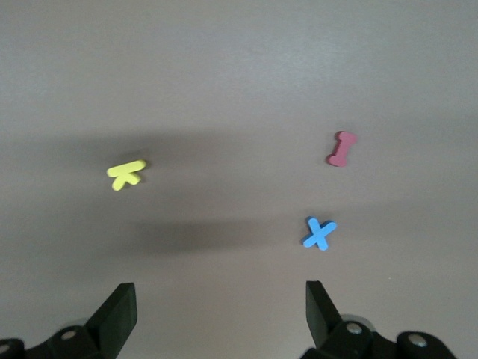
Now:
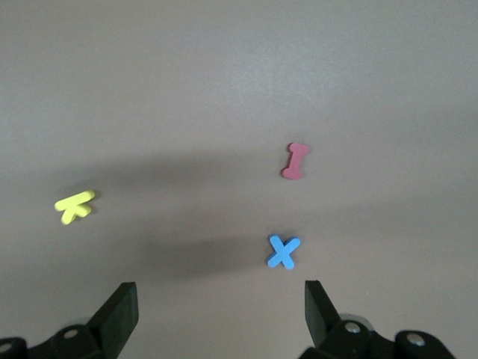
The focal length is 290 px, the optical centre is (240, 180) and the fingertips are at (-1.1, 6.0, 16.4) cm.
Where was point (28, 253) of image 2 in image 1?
[76, 215]
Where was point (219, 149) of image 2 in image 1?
[270, 131]
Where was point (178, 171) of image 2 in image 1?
[229, 149]
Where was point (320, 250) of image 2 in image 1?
[352, 235]
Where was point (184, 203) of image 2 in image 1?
[230, 180]
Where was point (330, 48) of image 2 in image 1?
[389, 43]
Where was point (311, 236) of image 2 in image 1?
[347, 221]
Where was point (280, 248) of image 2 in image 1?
[317, 230]
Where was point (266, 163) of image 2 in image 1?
[313, 148]
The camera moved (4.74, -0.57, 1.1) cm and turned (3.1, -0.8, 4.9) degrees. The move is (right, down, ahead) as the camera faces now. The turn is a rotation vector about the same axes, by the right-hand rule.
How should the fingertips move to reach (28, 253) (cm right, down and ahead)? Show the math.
Match in image 1: (76, 215)
Lens distortion: small
Corrected for the turn = (76, 215) rotated by (-3.1, 0.8, -4.9) degrees = (84, 244)
Shift in x = 84 - 28 = 56 px
Pixels from centre = 84 - 240 = -156 px
Depth = (focal length * move right - pixels from centre * move ahead) / shift = (290 * 4.74 - (-156) * 1.1) / 56 = (1374.6 - (-171.6)) / 56 = 1546.2 / 56 = 27.6 cm
Right of the camera ~ -20.5 cm
Down from the camera ~ 7.0 cm
Offset = (right, down, depth) - fingertips = (-20.5, 7.0, 27.6) - (-1.1, 6.0, 16.4) = (-19.4, 1.0, 11.2) cm
Between the fingers? no
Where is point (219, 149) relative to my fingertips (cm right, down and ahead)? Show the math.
Match in image 1: (270, 131)
Lens distortion: small
Corrected for the turn = (270, 131) rotated by (-3.1, 0.8, -4.9) degrees = (270, 144)
Shift in x = 270 - 219 = 51 px
Pixels from centre = 270 - 240 = 30 px
Depth = (focal length * move right - pixels from centre * move ahead) / shift = (290 * 4.74 - 30 * 1.1) / 51 = (1374.6 - 33) / 51 = 1341.6 / 51 = 26.3 cm
Right of the camera = (x - centre x) * depth / focal length = (219 - 240) * 26.3 / 290 = -1.9 cm
Down from the camera = (y - centre y) * depth / focal length = (149 - 180) * 26.3 / 290 = -2.8 cm
Offset = (right, down, depth) - fingertips = (-1.9, -2.8, 26.3) - (-1.1, 6.0, 16.4) = (-0.8, -8.8, 9.9) cm
Between the fingers? no
